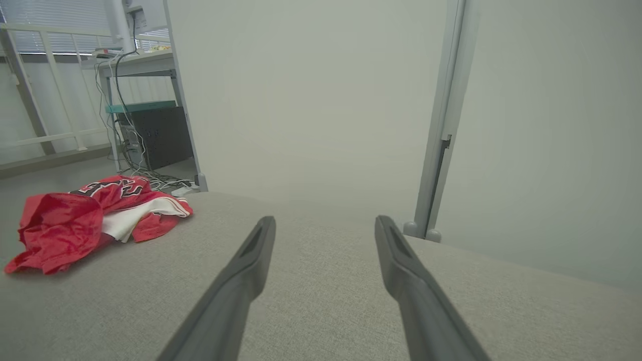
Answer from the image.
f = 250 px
Operator: How far away does point (71, 94) sit from the point where this was shot?
1: 1.02 m 2: 2.16 m
Robot: 2
Operator: Is point (173, 107) nearer to the point the photo was taken from than point (380, 232)?
1: No 2: Yes
Robot: 1
Operator: point (448, 75) or point (165, 139) nearer to camera
1: point (165, 139) 2: point (448, 75)
Robot: 2
Operator: At what distance from the camera does point (433, 157) appear?
1: 0.65 m 2: 2.41 m 3: 1.25 m
Robot: 1
Operator: Point (543, 202) — depth?
1: 0.54 m 2: 0.99 m
Robot: 1
Operator: I'm wondering how far point (380, 232) is from point (173, 107).
1: 6.91 m 2: 4.80 m 3: 2.32 m 4: 3.34 m
Robot: 3
Operator: I want to know how far point (543, 202) is from point (165, 139).
1: 0.87 m 2: 2.28 m 3: 3.70 m 4: 1.40 m
Robot: 2
Operator: Determine the distance from point (71, 94) to point (433, 157).
1: 3.11 m 2: 2.08 m
Robot: 1
